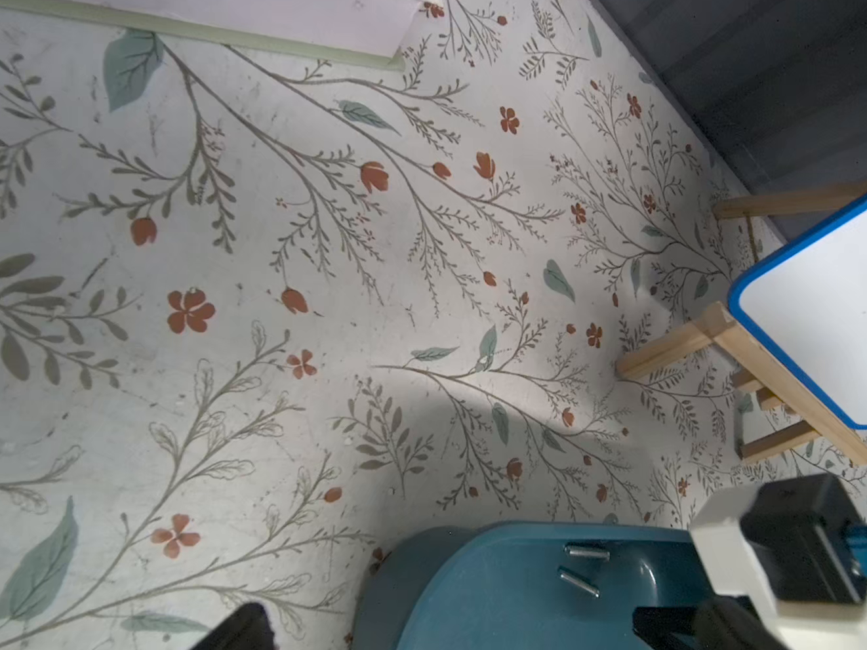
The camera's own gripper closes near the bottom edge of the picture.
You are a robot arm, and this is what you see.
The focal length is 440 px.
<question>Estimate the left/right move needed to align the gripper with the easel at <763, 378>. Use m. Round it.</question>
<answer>0.18 to the right</answer>
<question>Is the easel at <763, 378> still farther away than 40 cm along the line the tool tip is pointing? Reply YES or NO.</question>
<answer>NO</answer>
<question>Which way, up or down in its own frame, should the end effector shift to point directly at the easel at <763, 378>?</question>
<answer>down</answer>
